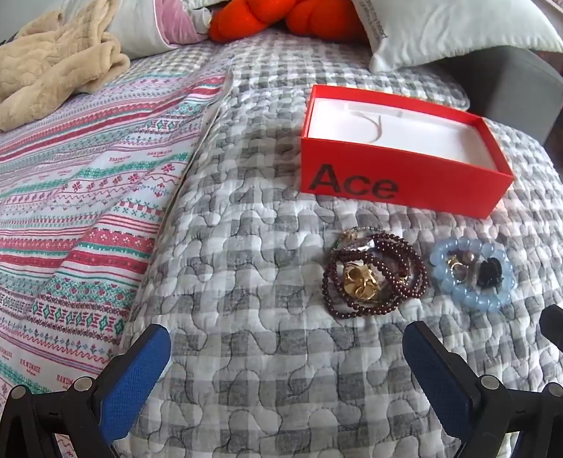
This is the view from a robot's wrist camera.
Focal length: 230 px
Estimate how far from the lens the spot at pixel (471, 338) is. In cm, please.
14.8 cm

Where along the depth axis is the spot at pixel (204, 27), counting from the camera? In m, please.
0.613 m

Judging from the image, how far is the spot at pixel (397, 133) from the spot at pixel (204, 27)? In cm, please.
71.1 cm

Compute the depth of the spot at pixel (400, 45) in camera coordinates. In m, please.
0.359 m

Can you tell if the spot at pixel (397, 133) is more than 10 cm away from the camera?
Yes

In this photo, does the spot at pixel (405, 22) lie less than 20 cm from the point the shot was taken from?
No

